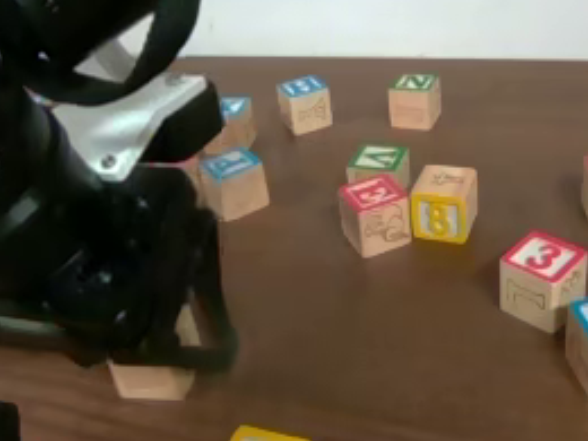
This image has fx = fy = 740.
> Between point (408, 414) and point (500, 227), which is nearer the lens?
point (408, 414)
> How far is point (37, 317) from where the picture was taken? A rough figure will do.
10 in
> From the viewpoint of this shot, is point (14, 258) under 6 in away?
no
